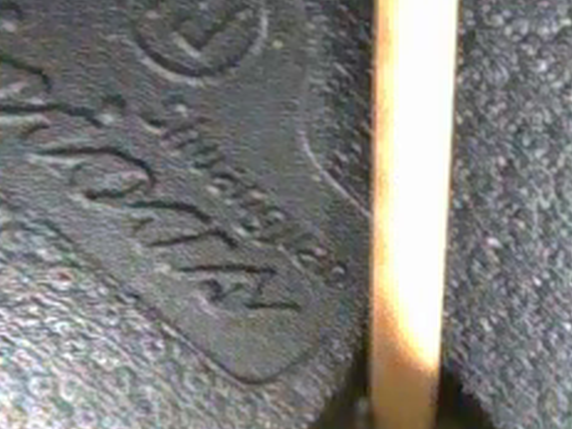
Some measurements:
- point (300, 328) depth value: 3.7 inches
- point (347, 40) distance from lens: 3.2 inches
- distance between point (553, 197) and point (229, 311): 1.5 inches
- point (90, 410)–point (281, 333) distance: 1.0 inches
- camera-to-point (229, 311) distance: 3.7 inches
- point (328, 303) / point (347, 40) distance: 1.2 inches
